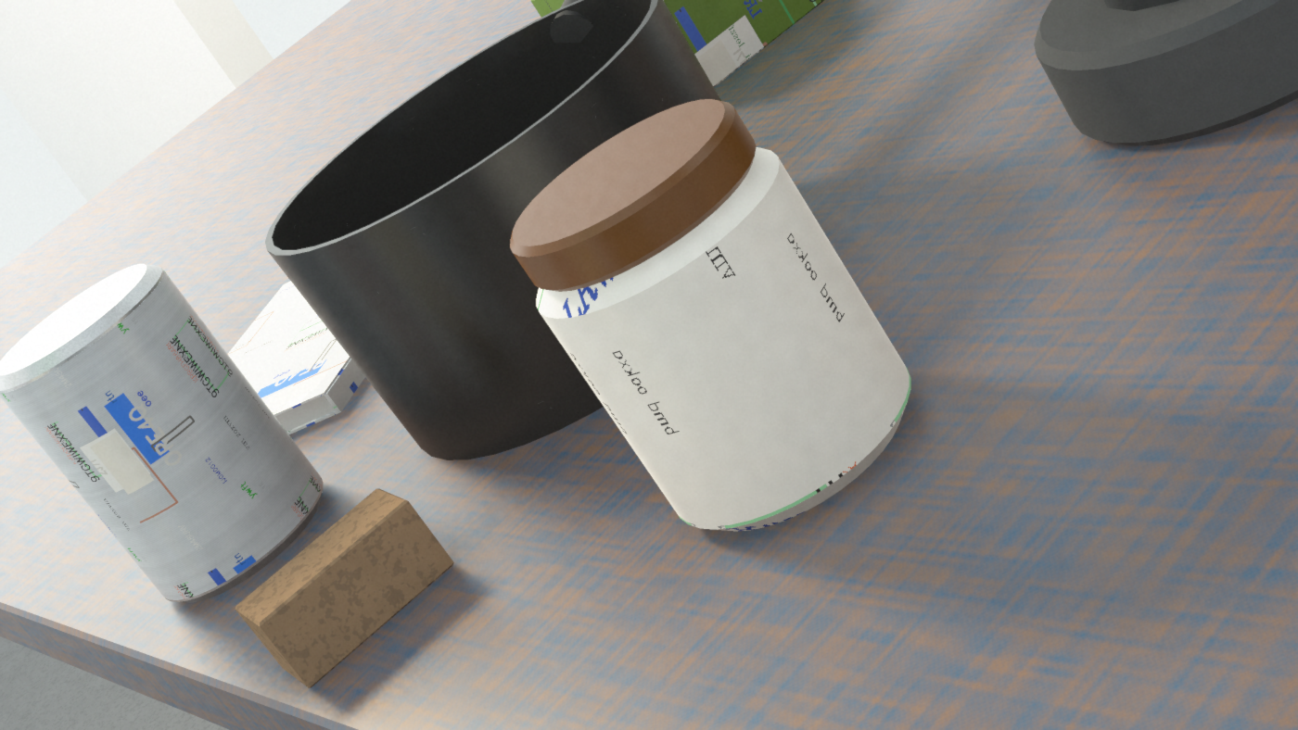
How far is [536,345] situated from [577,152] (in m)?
0.067

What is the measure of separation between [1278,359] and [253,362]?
0.575 m

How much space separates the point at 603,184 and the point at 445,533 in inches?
7.11

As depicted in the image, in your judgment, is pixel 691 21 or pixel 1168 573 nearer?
pixel 1168 573

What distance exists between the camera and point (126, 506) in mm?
721

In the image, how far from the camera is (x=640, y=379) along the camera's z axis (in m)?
0.523

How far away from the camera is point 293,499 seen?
74.1 cm

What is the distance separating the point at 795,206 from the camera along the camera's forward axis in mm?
528

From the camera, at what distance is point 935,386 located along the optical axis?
1.834ft

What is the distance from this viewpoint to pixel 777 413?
1.714 feet

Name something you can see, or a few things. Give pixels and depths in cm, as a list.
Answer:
- pot (449, 248): 65.8 cm
- can (161, 434): 71.1 cm

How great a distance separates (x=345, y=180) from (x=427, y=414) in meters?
0.128

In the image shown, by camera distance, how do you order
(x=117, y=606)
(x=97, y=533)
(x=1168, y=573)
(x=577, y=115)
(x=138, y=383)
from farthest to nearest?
(x=97, y=533) → (x=117, y=606) → (x=138, y=383) → (x=577, y=115) → (x=1168, y=573)

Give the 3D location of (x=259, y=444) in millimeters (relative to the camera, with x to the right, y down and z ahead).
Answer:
(-143, 29, 735)

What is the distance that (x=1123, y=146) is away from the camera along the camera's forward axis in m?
0.624

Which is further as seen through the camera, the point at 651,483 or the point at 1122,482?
the point at 651,483

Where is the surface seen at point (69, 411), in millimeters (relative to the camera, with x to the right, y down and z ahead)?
(-204, 16, 703)

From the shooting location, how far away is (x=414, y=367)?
692 mm
